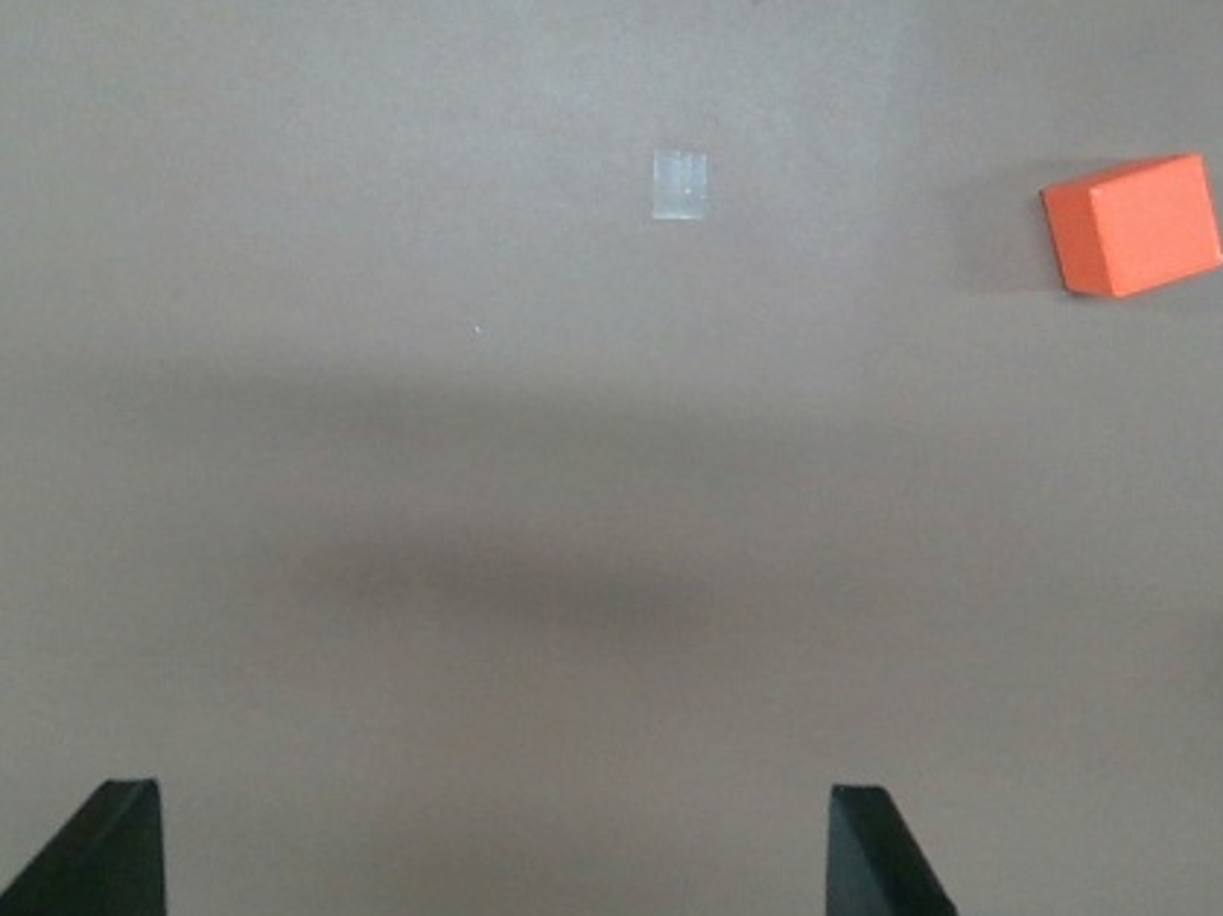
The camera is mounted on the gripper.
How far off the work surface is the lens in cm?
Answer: 52.2 cm
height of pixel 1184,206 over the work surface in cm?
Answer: 4.8 cm
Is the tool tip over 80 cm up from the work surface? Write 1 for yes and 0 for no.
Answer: 0
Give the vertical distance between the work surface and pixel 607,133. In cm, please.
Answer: 0.0 cm
